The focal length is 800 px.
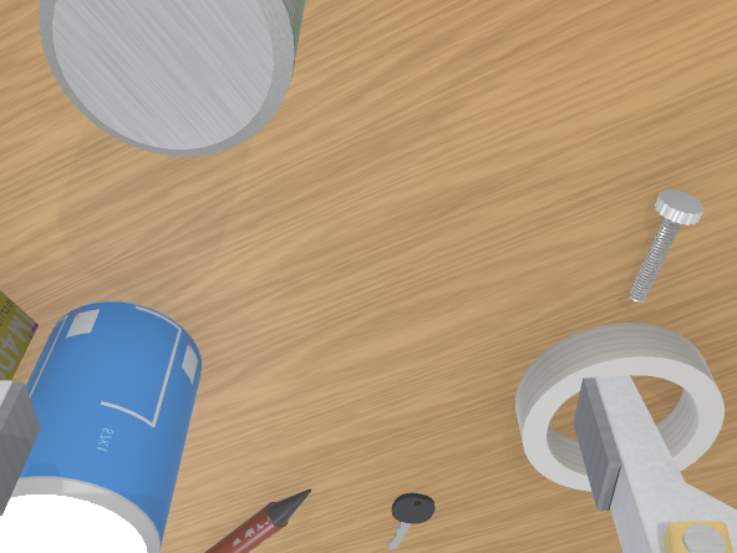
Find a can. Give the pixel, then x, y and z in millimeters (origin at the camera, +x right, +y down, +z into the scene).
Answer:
[100,442], at (-104, 64, 310)

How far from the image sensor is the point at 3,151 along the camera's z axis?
1.084 ft

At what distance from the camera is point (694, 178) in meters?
0.339

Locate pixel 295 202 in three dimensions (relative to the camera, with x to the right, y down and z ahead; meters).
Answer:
(-0.032, -0.032, 0.346)

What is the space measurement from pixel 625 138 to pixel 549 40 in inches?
2.20

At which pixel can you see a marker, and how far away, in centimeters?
(249, 534), 46.8 centimeters

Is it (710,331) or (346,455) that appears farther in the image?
(346,455)

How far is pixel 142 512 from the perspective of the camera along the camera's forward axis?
306mm

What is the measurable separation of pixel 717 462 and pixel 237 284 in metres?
0.292

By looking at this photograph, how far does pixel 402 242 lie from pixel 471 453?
0.151 m

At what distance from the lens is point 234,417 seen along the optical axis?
0.428 meters

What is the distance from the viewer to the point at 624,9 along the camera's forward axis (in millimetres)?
294

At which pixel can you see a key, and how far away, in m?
[410,513], 0.475 m

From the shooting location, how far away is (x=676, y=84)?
1.025 ft

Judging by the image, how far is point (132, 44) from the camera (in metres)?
0.164

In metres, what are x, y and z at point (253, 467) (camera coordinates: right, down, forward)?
(-0.065, 0.108, 0.454)

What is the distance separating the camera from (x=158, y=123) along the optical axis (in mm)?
175

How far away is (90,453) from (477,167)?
0.192 metres

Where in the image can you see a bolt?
(675,214)

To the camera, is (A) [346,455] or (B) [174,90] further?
(A) [346,455]
